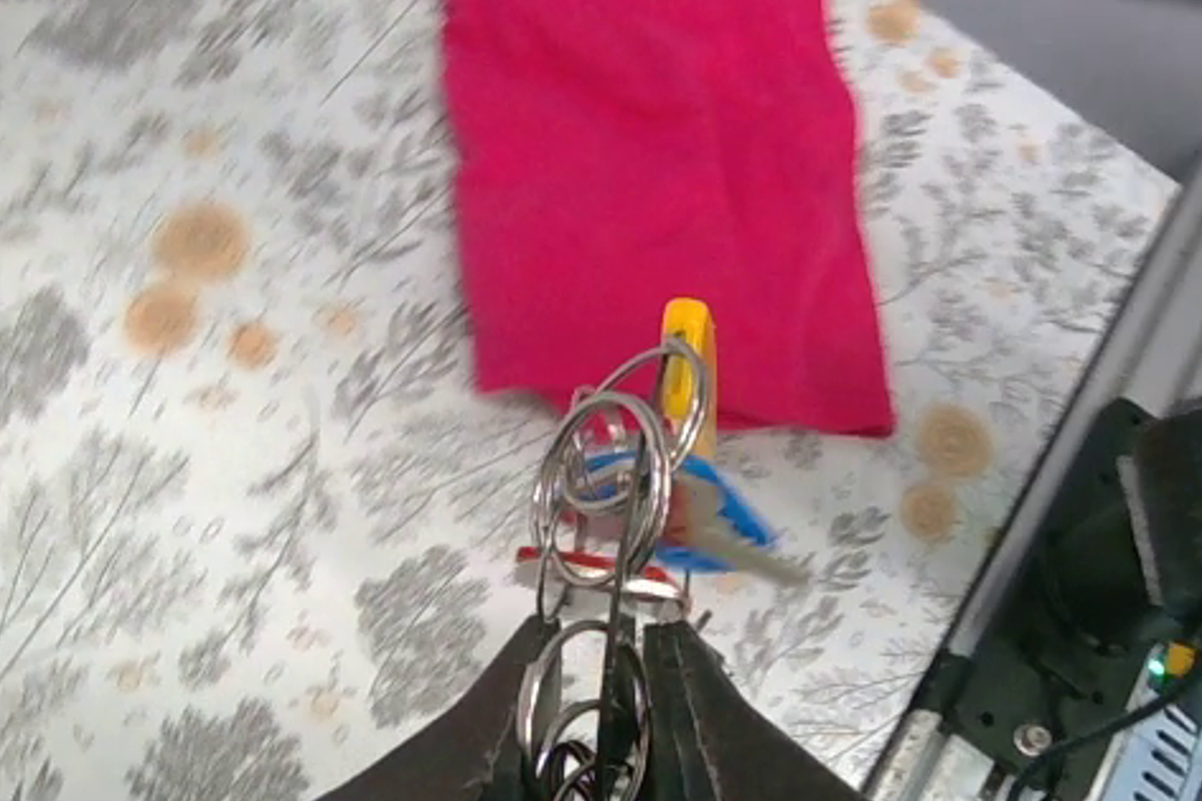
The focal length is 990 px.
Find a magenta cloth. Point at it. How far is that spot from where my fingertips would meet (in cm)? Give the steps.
Where the fingertips would meet: at (596, 643), depth ≈ 14.9 cm
Magenta cloth: at (651, 100), depth ≈ 47.1 cm
Forward = object depth - fingertip depth = 47.1 - 14.9 = 32.2 cm
Right of the fingertips ≈ 1.8 cm
Down from the fingertips ≈ -21.9 cm
Distance = sqrt(forward^2 + right^2 + down^2) = sqrt(32.2^2 + 1.8^2 + (-21.9)^2) = 39.0 cm
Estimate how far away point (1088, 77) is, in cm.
60.2
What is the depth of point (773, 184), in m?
0.475
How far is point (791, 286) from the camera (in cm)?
45.7
